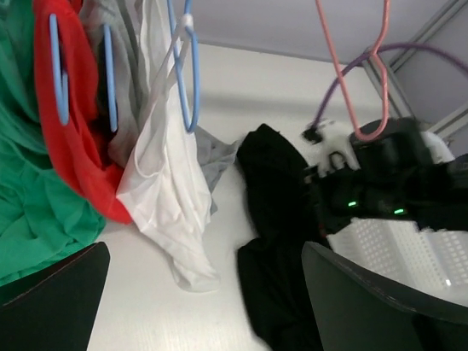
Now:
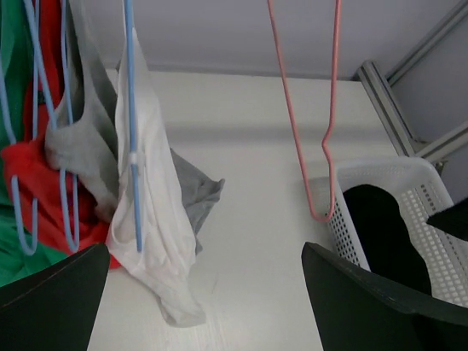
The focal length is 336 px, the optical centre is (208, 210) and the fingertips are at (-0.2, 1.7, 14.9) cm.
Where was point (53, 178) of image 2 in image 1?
[85, 53]
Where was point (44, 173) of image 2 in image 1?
[80, 36]
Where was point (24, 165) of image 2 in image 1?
[64, 9]
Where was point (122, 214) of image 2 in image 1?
[144, 145]
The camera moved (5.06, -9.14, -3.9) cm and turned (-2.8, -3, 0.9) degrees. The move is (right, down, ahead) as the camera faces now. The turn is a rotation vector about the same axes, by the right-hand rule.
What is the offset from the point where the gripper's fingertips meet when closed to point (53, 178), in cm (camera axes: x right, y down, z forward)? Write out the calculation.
In image 1: (85, 53)
Lens distortion: small
Corrected for the turn = (85, 53) rotated by (2.8, 3, -0.9) degrees = (99, 37)
Parallax in y = 37 − 178 = -141 px
Pixels from centre = 37 − 210 = -173 px
Depth = (focal length × move down − pixels from centre × move ahead) / parallax = (336 × (-9.14) − (-173) × (-3.9)) / (-141) = (-3071.04 − 674.7) / (-141) = -3745.74 / (-141) = 26.6 cm
Right of the camera = (x − centre x) × depth / focal length = (53 − 208) × 26.6 / 336 = -12.3 cm
Down from the camera = (y − centre y) × depth / focal length = (178 − 210) × 26.6 / 336 = -2.5 cm
From the fingertips = (right, down, depth) − fingertips = (-12.3, -2.5, 26.6) − (-0.2, 1.7, 14.9) = (-12.1, -4.2, 11.7) cm
Between the fingers? no
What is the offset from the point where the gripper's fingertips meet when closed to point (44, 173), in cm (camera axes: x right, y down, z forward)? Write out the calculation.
In image 1: (80, 36)
Lens distortion: small
Corrected for the turn = (80, 36) rotated by (2.8, 3, -0.9) degrees = (94, 20)
Parallax in y = 20 − 173 = -153 px
Pixels from centre = 20 − 210 = -190 px
Depth = (focal length × move down − pixels from centre × move ahead) / parallax = (336 × (-9.14) − (-190) × (-3.9)) / (-153) = (-3071.04 − 741) / (-153) = -3812.04 / (-153) = 24.9 cm
Right of the camera = (x − centre x) × depth / focal length = (44 − 208) × 24.9 / 336 = -12.2 cm
Down from the camera = (y − centre y) × depth / focal length = (173 − 210) × 24.9 / 336 = -2.7 cm
From the fingertips = (right, down, depth) − fingertips = (-12.2, -2.7, 24.9) − (-0.2, 1.7, 14.9) = (-12.0, -4.4, 10.0) cm
Between the fingers? no
